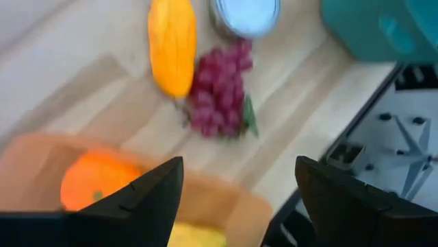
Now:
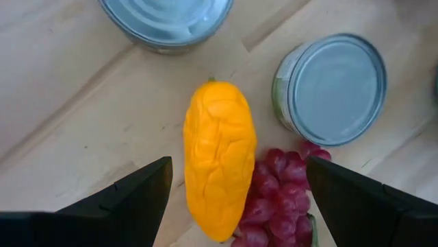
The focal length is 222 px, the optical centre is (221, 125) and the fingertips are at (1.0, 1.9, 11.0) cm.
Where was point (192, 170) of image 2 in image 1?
[154, 36]
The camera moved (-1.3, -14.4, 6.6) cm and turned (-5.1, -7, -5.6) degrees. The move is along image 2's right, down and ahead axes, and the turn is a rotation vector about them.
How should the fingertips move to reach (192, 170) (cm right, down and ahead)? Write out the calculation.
Same point in image 1: (154, 36)
Lens distortion: small
With the camera's turn undone = (154, 36) rotated by (5.1, 7, 5.6) degrees = (191, 10)
Disparity in y = 10 - 170 = -160 px
Pixels from centre = 10 - 125 = -115 px
Depth = (focal length · move down - pixels from centre · move ahead) / disparity = (222 · (-14.4) - (-115) · 6.6) / (-160) = (-3196.8 - (-759)) / (-160) = -2437.8 / (-160) = 15.2 cm
Right of the camera = (x - centre x) · depth / focal length = (192 - 221) · 15.2 / 222 = -2.0 cm
Down from the camera = (y - centre y) · depth / focal length = (170 - 125) · 15.2 / 222 = 3.1 cm
From the fingertips = (right, down, depth) - fingertips = (-2.0, 3.1, 15.2) - (1.0, 1.9, 11.0) = (-3.0, 1.2, 4.2) cm
Between the fingers? no
